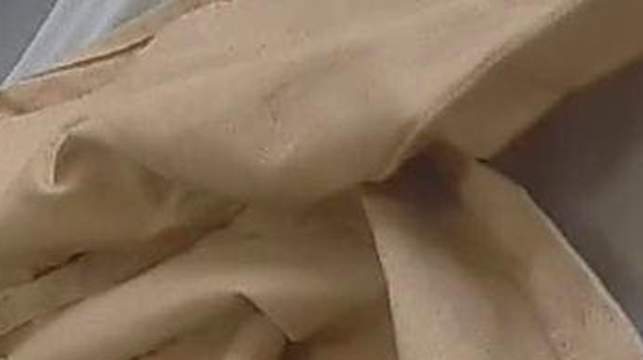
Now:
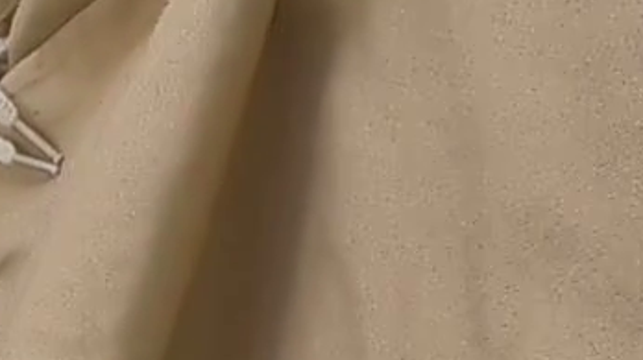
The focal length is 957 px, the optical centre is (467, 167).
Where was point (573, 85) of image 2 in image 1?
out of view
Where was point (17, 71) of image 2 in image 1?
out of view
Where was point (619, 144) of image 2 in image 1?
out of view
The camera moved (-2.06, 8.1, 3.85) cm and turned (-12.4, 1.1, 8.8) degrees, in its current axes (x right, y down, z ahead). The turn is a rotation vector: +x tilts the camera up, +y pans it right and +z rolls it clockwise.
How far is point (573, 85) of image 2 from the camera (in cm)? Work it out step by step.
In image 1: out of view, so can't triangulate
Depth by eye ≈ 12.6 cm
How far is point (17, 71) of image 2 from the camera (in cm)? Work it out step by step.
In image 1: out of view, so can't triangulate
Depth by eye ≈ 31.8 cm
